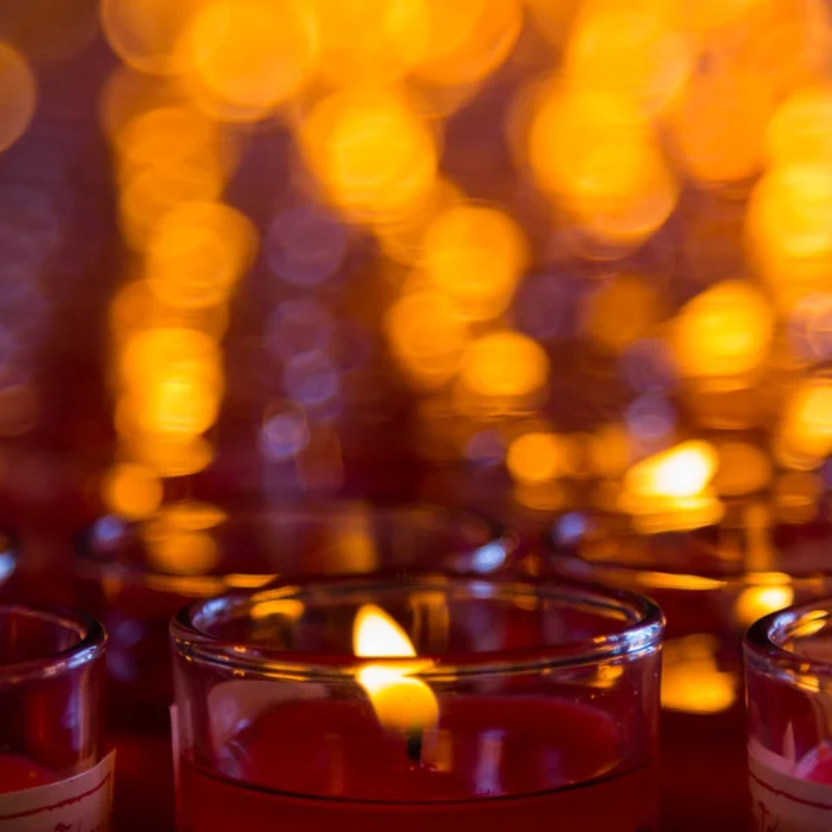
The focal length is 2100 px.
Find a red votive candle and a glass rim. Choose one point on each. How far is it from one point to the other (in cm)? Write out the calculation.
Red votive candle: at (418, 705), depth ≈ 22.4 cm
Glass rim: at (436, 669), depth ≈ 22.1 cm
Offset in the image plane ≈ 0.5 cm
Depth offset = 22.4 − 22.1 = 0.3 cm
Straight-line distance = √(offset in the image plane² + depth offset²) = √(0.5² + 0.3²) = 0.6 cm
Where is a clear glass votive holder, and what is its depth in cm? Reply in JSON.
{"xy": [250, 559], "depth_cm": 34.0}
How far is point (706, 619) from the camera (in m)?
0.280
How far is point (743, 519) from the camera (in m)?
0.320
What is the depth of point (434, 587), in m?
0.265
